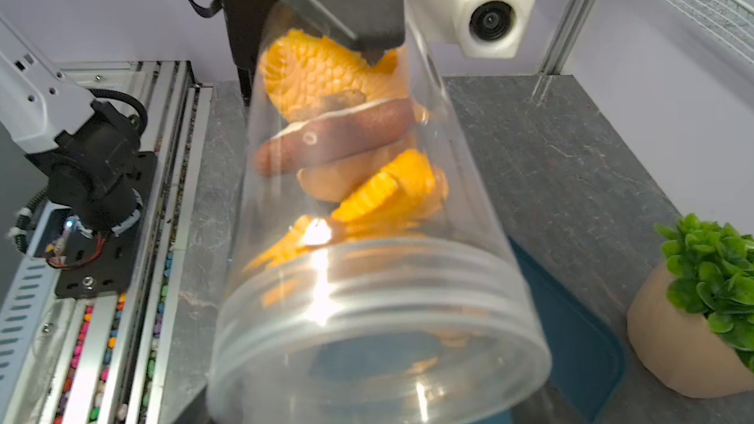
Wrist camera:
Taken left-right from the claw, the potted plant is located 302 mm to the right.
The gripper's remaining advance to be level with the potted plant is 188 mm.
